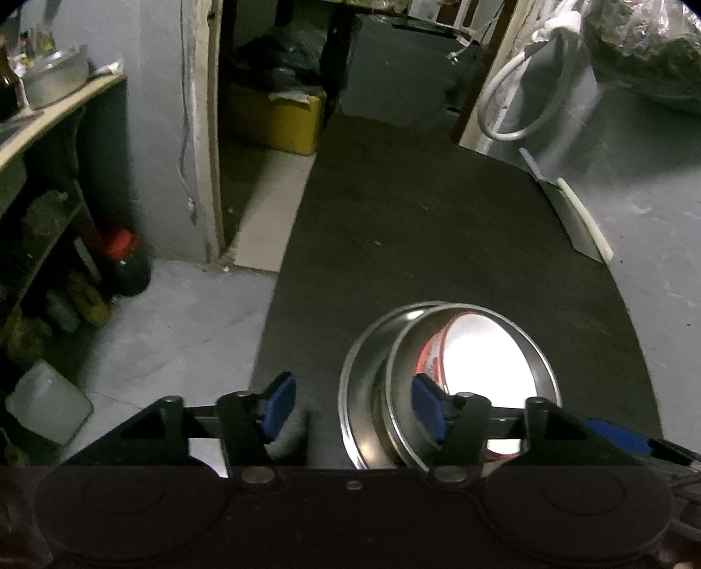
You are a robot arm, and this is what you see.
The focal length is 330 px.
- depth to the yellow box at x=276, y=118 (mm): 1516
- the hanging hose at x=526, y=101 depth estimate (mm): 610
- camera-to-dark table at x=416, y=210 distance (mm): 380
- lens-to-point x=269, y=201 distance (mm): 1470
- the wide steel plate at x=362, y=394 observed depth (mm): 205
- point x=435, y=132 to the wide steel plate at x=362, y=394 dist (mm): 1167
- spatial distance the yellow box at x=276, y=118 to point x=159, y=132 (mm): 928
